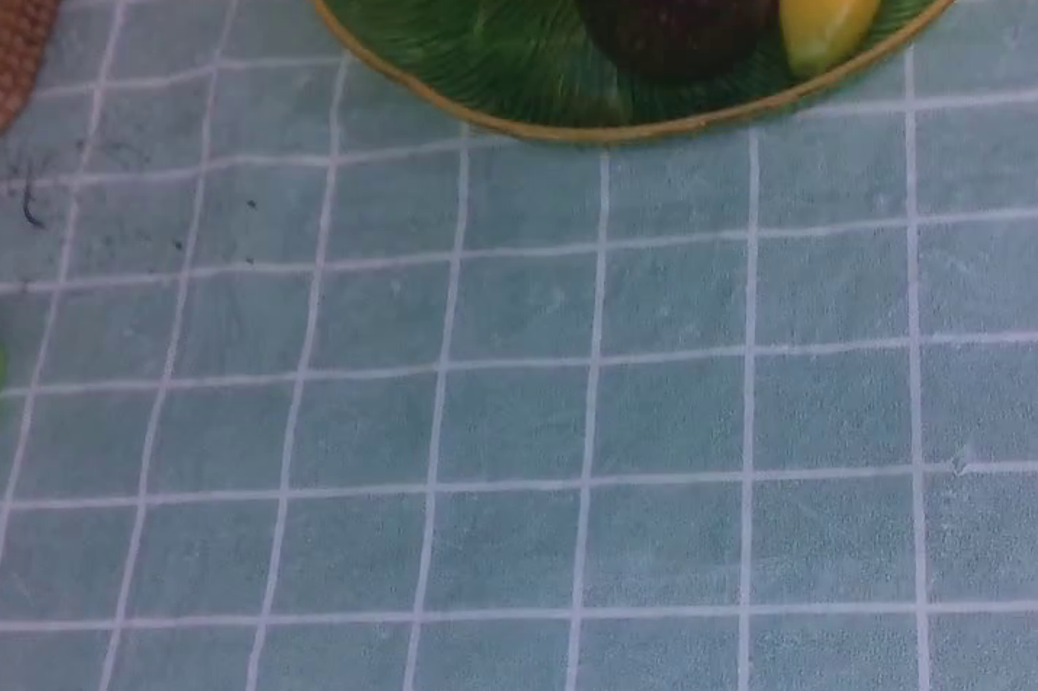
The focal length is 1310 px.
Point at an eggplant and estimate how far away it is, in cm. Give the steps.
Position in the image: (675, 9)
Edges: (582, 19), (773, 19)
Size in the image = 773 - 582 = 191 px
True size ≈ 5.7 cm
Depth = focal length × true size / size in the image = 1310 × 5.7 / 191 = 39.1 cm
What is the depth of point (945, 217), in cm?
39.3
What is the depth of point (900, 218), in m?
0.40
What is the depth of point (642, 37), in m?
0.39
